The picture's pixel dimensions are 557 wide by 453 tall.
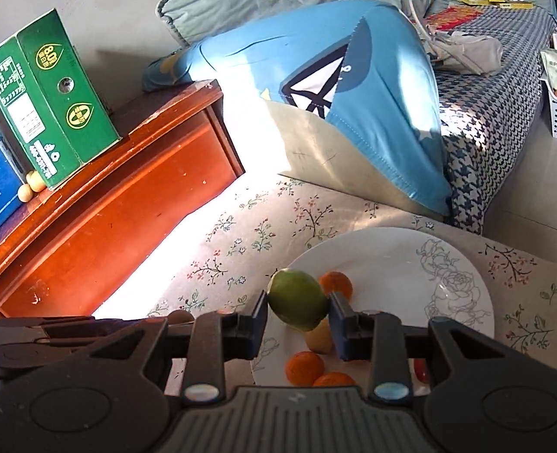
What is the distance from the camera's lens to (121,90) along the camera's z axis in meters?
0.677

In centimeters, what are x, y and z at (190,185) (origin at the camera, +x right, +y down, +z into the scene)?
(-13.4, -6.2, 47.5)

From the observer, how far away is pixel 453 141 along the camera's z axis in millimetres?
338

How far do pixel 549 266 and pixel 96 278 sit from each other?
0.546 meters

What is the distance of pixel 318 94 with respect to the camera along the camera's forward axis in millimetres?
307

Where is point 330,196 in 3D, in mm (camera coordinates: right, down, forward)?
(63, -36, 384)

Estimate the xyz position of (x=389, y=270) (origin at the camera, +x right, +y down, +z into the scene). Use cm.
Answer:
(10.1, 4.0, 28.2)

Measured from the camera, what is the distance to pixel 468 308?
21.7 centimetres

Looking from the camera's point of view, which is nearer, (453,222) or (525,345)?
(525,345)

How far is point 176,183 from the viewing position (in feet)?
1.503

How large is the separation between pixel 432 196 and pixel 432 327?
265 millimetres

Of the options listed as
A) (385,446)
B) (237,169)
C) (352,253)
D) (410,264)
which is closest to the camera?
(385,446)

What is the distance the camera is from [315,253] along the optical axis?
318mm

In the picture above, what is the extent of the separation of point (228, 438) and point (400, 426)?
0.029m

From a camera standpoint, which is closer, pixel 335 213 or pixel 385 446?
pixel 385 446

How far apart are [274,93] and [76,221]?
11.92 inches

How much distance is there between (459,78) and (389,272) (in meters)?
0.399

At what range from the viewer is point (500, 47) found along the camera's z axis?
45.1 cm

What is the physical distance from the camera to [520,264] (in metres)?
0.227

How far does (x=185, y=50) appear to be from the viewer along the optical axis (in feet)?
1.564

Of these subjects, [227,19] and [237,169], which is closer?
[237,169]

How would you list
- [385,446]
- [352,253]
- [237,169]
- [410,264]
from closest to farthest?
[385,446] → [410,264] → [352,253] → [237,169]

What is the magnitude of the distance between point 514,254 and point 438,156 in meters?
0.124
